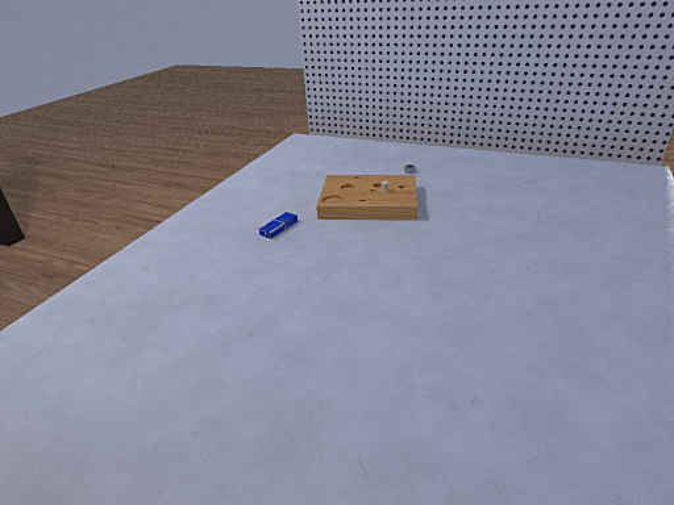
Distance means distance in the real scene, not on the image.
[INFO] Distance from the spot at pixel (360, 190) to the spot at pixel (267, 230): 0.228 metres
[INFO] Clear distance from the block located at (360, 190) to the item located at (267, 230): 0.041 metres
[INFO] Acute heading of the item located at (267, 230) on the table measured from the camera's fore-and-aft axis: 38 deg
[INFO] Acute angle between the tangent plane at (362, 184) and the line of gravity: 89 deg
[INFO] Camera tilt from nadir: 57 deg
